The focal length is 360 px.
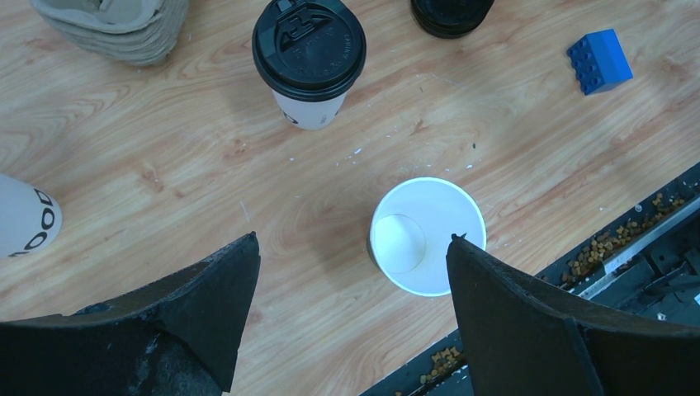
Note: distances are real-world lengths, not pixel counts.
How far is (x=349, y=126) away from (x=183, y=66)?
7.35 inches

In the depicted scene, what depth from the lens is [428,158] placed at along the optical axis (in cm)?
39.2

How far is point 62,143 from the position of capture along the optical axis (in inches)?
13.66

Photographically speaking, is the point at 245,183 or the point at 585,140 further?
the point at 585,140

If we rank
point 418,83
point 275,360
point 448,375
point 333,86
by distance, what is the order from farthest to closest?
point 418,83 → point 448,375 → point 275,360 → point 333,86

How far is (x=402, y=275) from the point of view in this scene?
33.4cm

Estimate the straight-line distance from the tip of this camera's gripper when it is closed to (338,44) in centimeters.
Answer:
18.8

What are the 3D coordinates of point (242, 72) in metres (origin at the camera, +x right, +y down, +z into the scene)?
(-0.123, -0.139, 0.383)

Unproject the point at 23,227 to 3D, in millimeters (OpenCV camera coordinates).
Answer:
(-269, 21, 286)

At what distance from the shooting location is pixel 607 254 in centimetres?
41.6

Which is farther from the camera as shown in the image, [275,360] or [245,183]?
[245,183]

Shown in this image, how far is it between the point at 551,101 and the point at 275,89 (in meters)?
0.334

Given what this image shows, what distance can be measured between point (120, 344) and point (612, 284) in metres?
0.472

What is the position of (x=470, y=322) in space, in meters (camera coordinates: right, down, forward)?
(0.038, 0.041, 0.119)

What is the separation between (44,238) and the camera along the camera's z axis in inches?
12.54

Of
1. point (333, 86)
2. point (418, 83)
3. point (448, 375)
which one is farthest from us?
point (418, 83)

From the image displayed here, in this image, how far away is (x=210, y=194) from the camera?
0.356m

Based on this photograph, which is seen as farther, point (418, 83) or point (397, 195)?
point (418, 83)

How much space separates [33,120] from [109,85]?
7.7cm

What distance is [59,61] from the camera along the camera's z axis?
0.360 metres

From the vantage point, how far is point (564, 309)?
3.07 inches

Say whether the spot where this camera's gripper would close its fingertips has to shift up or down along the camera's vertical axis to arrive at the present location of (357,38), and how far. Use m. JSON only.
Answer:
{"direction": "up", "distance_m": 0.145}

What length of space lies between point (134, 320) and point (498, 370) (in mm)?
90

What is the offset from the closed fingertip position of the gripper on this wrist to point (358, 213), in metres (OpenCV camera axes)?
(0.004, -0.005, 0.222)

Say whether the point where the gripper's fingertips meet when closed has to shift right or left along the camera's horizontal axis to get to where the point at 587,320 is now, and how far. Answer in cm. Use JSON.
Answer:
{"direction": "right", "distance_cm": 4.6}

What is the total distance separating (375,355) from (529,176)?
10.18 inches

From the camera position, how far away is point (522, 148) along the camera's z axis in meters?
0.409
